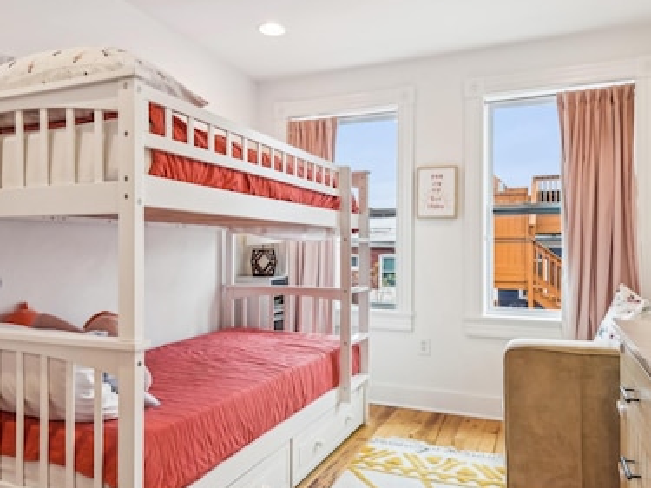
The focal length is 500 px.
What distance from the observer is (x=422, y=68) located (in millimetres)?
3576

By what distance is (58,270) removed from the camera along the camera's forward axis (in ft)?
7.95

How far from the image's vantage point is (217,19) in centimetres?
300

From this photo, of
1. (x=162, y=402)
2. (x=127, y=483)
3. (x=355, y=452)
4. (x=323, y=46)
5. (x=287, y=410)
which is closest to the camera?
(x=127, y=483)

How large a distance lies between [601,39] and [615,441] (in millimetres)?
2412

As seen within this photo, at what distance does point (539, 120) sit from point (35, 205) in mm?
3127

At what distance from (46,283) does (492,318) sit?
2.66m

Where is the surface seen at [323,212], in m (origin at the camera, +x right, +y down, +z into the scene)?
(-0.01, -0.17, 2.73)

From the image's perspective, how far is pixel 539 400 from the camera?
2.18 metres

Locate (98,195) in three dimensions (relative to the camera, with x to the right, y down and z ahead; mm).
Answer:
(-656, -142, 1457)

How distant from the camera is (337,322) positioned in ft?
12.8

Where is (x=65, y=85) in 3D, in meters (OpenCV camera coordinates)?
(-0.77, -0.47, 1.49)

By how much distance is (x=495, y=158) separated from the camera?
11.6 ft

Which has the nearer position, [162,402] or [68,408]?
[68,408]

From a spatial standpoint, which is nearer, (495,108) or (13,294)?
(13,294)

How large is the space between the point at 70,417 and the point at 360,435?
198 centimetres

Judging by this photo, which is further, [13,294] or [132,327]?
[13,294]

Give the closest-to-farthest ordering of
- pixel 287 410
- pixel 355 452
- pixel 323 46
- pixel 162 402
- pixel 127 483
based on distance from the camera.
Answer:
pixel 127 483, pixel 162 402, pixel 287 410, pixel 355 452, pixel 323 46

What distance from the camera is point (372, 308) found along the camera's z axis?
3.80m

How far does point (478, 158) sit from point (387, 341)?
146 centimetres

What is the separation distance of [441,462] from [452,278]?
1266 mm

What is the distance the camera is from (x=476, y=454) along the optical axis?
2803 mm

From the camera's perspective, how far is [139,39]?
9.44 ft
